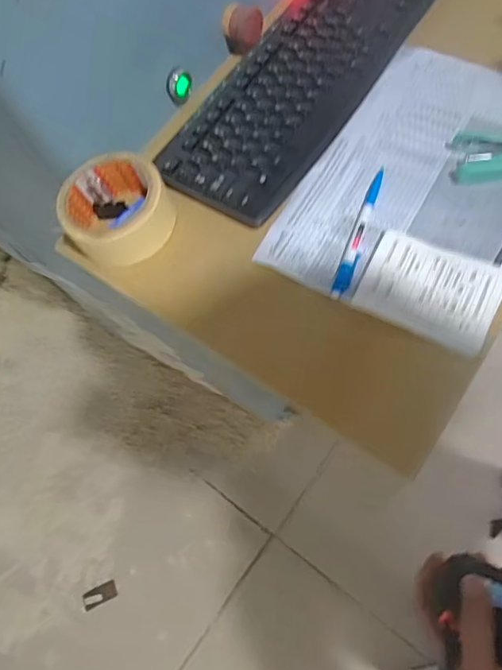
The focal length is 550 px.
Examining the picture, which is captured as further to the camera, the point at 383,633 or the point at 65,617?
the point at 65,617

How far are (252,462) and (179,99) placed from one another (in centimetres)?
114.2

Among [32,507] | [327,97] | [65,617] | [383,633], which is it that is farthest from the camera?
[32,507]

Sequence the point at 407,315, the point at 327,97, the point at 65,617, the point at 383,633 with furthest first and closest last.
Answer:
the point at 65,617
the point at 383,633
the point at 327,97
the point at 407,315

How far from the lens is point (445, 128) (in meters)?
0.516

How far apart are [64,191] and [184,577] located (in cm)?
123.1

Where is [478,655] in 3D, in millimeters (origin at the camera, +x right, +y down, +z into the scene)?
(164, 229, 398)

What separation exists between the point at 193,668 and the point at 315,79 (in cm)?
135.2

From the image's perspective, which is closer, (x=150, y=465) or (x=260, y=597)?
(x=260, y=597)

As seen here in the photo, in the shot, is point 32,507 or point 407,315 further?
point 32,507

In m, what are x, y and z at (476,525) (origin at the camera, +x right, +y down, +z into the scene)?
(0.565, 0.473, 1.367)

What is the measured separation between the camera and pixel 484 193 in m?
0.481

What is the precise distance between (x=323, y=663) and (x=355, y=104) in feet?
4.197

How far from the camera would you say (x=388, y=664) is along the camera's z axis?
1295 millimetres

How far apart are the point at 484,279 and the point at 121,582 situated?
4.509ft

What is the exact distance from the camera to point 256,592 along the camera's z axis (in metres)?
1.419

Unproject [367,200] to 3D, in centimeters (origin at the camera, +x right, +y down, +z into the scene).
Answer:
(11.1, -12.8, 50.7)

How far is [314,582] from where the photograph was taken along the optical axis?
140.4cm

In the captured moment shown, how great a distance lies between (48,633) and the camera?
1471 millimetres

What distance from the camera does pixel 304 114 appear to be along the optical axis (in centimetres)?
53.1

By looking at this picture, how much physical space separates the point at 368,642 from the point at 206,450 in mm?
629

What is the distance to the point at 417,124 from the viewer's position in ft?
1.715

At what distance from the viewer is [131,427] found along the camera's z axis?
166.1cm
